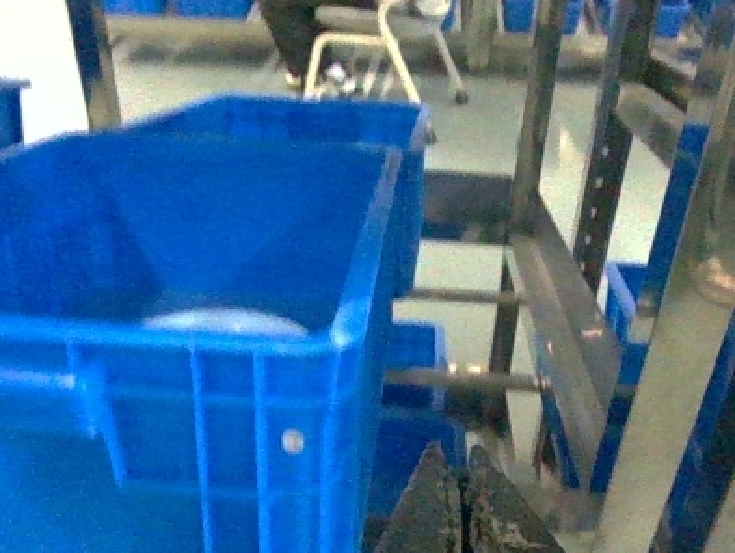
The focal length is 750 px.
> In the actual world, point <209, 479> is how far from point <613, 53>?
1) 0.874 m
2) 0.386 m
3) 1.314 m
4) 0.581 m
1) 0.874 m
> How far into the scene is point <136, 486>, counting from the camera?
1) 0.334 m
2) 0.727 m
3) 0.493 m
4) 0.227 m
1) 0.334 m
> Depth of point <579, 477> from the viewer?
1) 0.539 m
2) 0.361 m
1) 0.539 m
